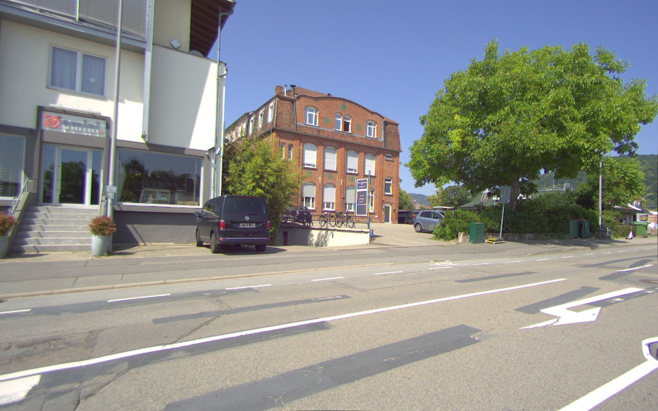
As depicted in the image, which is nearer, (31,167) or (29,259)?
(29,259)

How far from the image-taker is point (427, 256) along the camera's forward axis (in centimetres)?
1356

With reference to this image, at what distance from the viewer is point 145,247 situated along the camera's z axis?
43.5 ft

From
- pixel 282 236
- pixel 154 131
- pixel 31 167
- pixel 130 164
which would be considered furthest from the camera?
pixel 282 236

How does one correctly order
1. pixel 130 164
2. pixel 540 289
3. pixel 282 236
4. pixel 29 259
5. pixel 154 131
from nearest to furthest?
1. pixel 540 289
2. pixel 29 259
3. pixel 154 131
4. pixel 130 164
5. pixel 282 236

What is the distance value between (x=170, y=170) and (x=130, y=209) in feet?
26.3

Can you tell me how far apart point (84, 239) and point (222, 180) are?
7.20 metres

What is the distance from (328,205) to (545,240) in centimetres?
2138

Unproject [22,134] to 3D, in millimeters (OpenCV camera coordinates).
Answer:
(-11243, -2566, 12279)

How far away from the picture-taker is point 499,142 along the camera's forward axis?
16785mm

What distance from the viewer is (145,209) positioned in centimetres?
1431

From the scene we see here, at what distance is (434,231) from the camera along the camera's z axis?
1927cm

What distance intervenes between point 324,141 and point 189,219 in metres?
23.7

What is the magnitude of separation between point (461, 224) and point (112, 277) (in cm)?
1562

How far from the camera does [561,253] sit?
1616 cm

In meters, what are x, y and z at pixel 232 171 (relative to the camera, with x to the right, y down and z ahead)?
(-4.84, -1.69, 16.46)

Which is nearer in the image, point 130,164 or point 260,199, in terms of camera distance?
point 260,199

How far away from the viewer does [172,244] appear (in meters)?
14.8

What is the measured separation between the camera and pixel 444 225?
734 inches

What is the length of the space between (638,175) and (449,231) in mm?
24772

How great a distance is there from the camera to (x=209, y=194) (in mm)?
15791

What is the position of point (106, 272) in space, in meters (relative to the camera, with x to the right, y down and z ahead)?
(-5.51, 1.52, 8.27)

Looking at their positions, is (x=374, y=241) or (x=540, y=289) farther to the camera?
(x=374, y=241)
